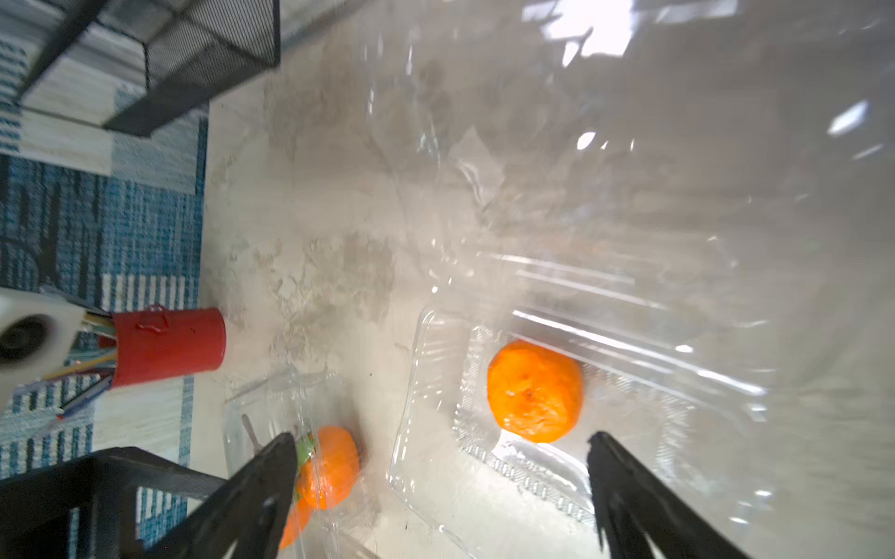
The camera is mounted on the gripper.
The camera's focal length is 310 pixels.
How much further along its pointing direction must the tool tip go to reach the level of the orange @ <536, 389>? Approximately 7.4 cm
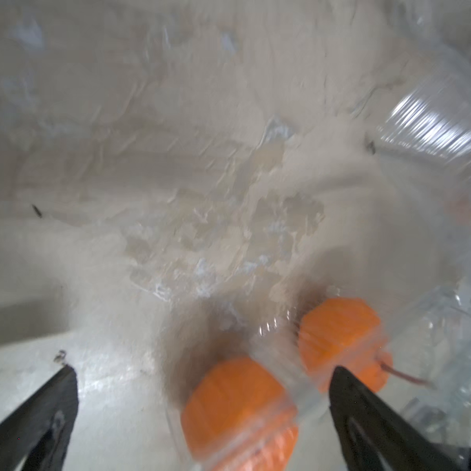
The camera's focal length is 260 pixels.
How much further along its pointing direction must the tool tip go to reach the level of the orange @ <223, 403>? Approximately 1.7 cm
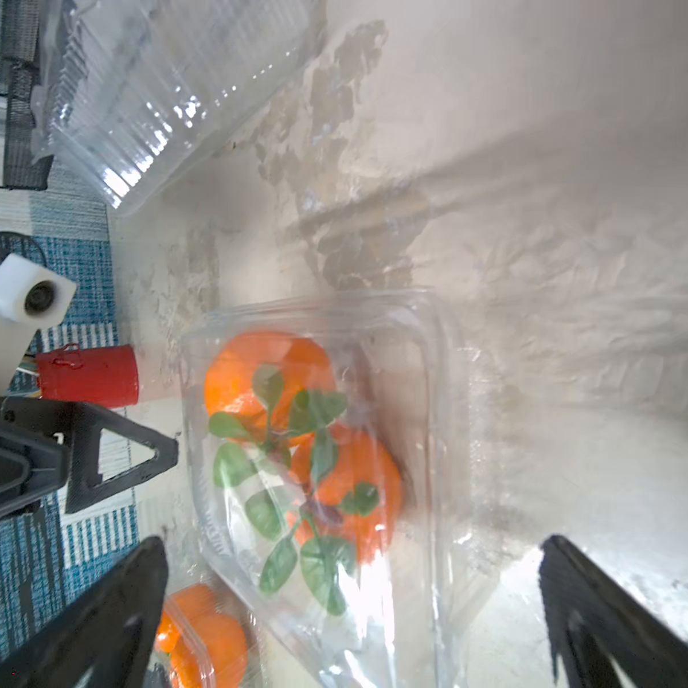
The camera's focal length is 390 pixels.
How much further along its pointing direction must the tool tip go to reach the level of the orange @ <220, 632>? Approximately 13.4 cm
